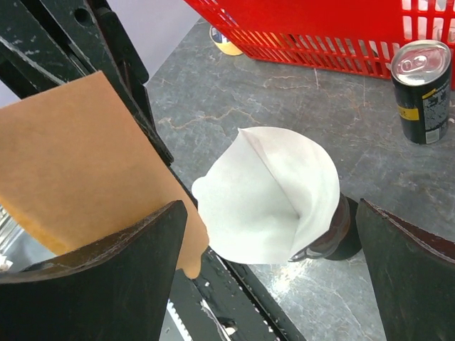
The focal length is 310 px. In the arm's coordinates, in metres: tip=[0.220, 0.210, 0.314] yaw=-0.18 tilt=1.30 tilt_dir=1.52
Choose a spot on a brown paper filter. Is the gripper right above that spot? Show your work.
Brown paper filter: at (68, 166)
Where the gripper would land: (316, 232)
Gap right in the picture ≈ -0.030 m
Gap up in the picture ≈ -0.002 m
Picture right, in the arm's axes = (cos(yaw), sin(yaw)) = (cos(-0.18), sin(-0.18)) = (0.984, -0.179)
Picture up, in the arm's axes = (-sin(yaw), cos(yaw)) = (0.179, 0.984)
Move = gap right × picture right + gap up × picture up = -0.030 × (0.984, -0.179) + (-0.002) × (0.179, 0.984) = (-0.030, 0.003) m
Goal = tip + move = (0.220, 0.210) + (-0.030, 0.003) = (0.190, 0.213) m
Distance to move = √((-0.030)² + 0.003²) = 0.030 m
Lined up (within 0.02 m)? 0.030 ≥ 0.02, so no
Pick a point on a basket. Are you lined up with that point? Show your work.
Basket: at (327, 34)
Where the gripper would land: (316, 232)
Gap right in the picture ≈ -0.001 m
Gap up in the picture ≈ 0.276 m
Picture right, in the arm's axes = (cos(yaw), sin(yaw)) = (cos(-0.18), sin(-0.18)) = (0.984, -0.179)
Picture up, in the arm's axes = (-sin(yaw), cos(yaw)) = (0.179, 0.984)
Move = gap right × picture right + gap up × picture up = -0.001 × (0.984, -0.179) + 0.276 × (0.179, 0.984) = (0.048, 0.272) m
Goal = tip + move = (0.220, 0.210) + (0.048, 0.272) = (0.268, 0.482) m
Distance to move = √(0.048² + 0.272²) = 0.276 m
Lined up (within 0.02 m)? 0.276 ≥ 0.02, so no
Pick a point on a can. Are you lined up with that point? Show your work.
Can: at (421, 63)
Where the gripper would land: (316, 232)
Gap right in the picture ≈ 0.094 m
Gap up in the picture ≈ 0.171 m
Picture right, in the arm's axes = (cos(yaw), sin(yaw)) = (cos(-0.18), sin(-0.18)) = (0.984, -0.179)
Picture up, in the arm's axes = (-sin(yaw), cos(yaw)) = (0.179, 0.984)
Move = gap right × picture right + gap up × picture up = 0.094 × (0.984, -0.179) + 0.171 × (0.179, 0.984) = (0.123, 0.151) m
Goal = tip + move = (0.220, 0.210) + (0.123, 0.151) = (0.343, 0.361) m
Distance to move = √(0.123² + 0.151²) = 0.195 m
Lined up (within 0.02 m)? 0.195 ≥ 0.02, so no
